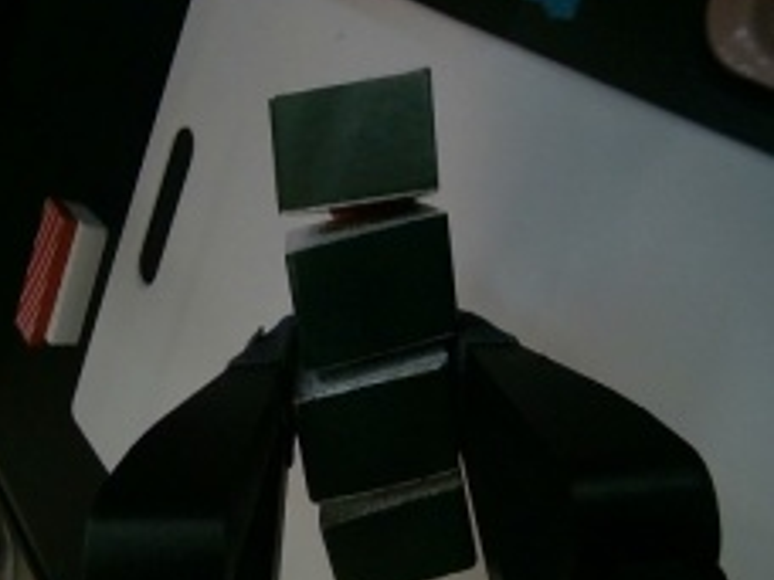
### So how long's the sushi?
~33mm.

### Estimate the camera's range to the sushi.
~110mm.

